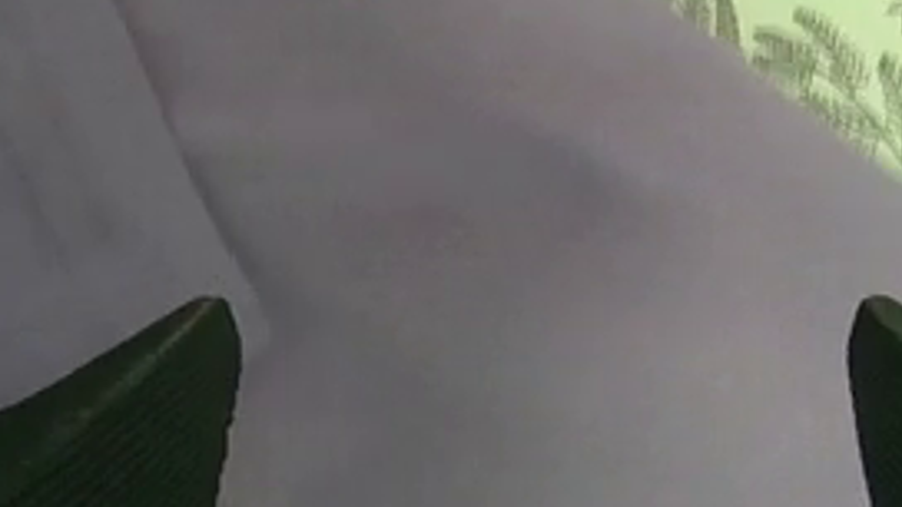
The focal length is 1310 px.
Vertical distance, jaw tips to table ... 0.05 metres
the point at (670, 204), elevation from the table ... 0.00 metres
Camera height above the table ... 0.18 metres
